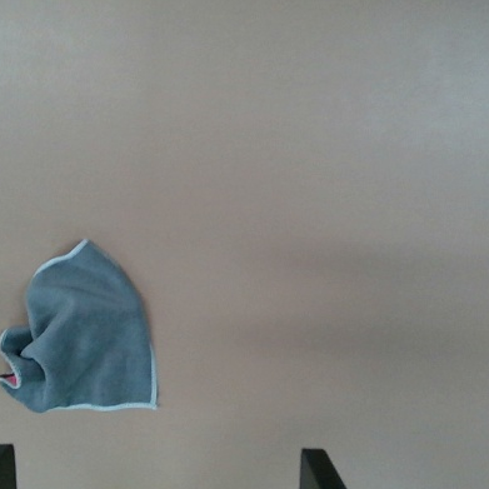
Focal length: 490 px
1. I'd like to know the width of the towel. Roughly is fine. Spell it out.
one hundred sixty-seven millimetres
